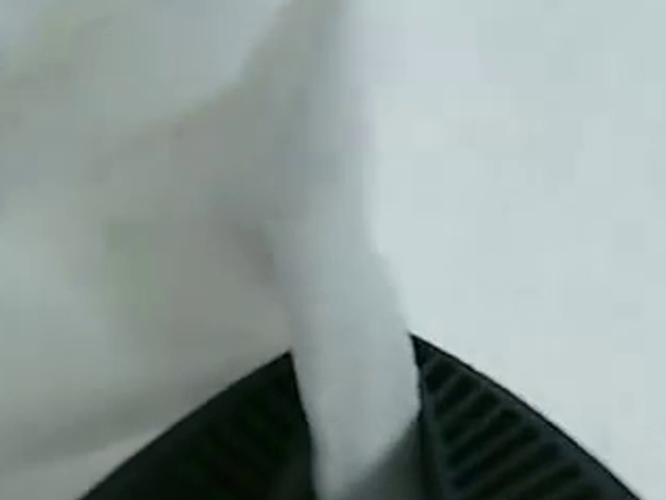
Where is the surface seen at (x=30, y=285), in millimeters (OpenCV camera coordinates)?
(-50, 6, 163)

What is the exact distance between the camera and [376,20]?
0.180 metres

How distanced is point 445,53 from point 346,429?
10.4 centimetres

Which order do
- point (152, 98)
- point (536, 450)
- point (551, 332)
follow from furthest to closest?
point (551, 332) > point (152, 98) > point (536, 450)

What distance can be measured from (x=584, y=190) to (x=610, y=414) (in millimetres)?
46

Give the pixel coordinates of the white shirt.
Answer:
(9, 136)

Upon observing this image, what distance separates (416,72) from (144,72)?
0.057m

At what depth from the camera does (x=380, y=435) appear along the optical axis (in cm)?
10.6

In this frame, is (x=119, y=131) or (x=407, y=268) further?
(x=407, y=268)

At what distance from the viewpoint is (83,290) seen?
163mm

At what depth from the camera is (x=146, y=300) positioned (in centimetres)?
16.3

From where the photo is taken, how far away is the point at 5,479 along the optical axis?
166 mm

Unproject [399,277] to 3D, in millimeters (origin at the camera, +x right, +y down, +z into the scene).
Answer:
(13, 6, 192)

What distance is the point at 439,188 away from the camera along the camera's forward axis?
19.1 centimetres

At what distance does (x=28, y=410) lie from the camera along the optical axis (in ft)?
0.538

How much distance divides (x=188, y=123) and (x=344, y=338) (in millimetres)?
60

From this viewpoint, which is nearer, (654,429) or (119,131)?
(119,131)

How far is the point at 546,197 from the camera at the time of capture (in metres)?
0.189
